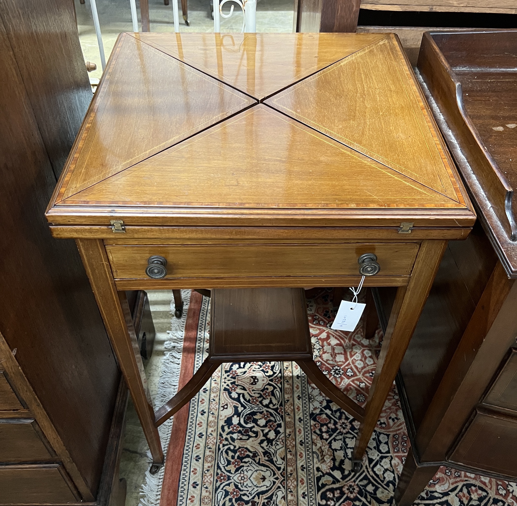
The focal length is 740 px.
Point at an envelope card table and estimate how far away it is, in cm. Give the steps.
Pixel: (257, 179)
Endpoints: (62, 179), (459, 182)
Size in pixels = √((459 − 62)² + (182 − 179)²) = 397 px
Real size ≈ 57.5 cm
Distance = focal length × real size ÷ size in pixels = 740 × 57.5 ÷ 397 = 107.2 cm
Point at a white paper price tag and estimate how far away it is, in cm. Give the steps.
Pixel: (348, 316)
Endpoints: (336, 329), (358, 303)
Size in pixels = √((358 − 336)² + (329 − 303)²) = 34 px
Real size ≈ 5.3 cm
Distance = focal length × real size ÷ size in pixels = 740 × 5.3 ÷ 34 = 115.4 cm
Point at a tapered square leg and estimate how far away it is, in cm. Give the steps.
Pixel: (121, 336)
Endpoints: (88, 239), (161, 463)
Size in pixels = √((161 − 88)² + (463 − 239)²) = 236 px
Real size ≈ 36.6 cm
Distance = focal length × real size ÷ size in pixels = 740 × 36.6 ÷ 236 = 114.8 cm
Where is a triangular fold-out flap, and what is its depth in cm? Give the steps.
Pixel: (262, 172)
Endpoints: (66, 200), (451, 203)
Size in pixels = √((451 − 66)² + (203 − 200)²) = 385 px
Real size ≈ 53.8 cm
Distance = focal length × real size ÷ size in pixels = 740 × 53.8 ÷ 385 = 103.4 cm
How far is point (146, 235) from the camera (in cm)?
100.1
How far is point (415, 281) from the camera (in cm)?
109.1
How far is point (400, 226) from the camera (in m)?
1.01
